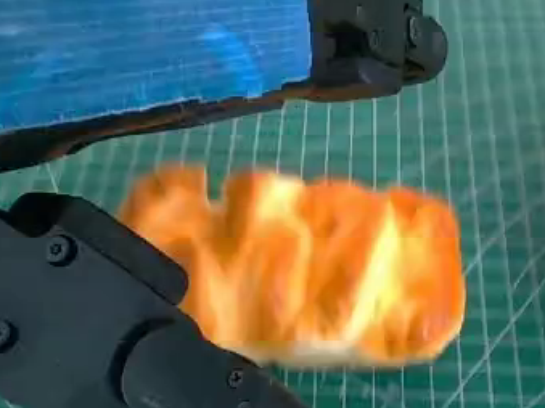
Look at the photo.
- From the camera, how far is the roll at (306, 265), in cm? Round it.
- 18 centimetres
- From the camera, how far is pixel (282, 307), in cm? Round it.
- 18 centimetres
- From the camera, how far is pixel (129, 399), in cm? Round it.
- 9 centimetres
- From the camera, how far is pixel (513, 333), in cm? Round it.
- 21 centimetres
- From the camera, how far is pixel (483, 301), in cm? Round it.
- 22 centimetres
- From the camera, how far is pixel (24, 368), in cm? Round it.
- 9 centimetres
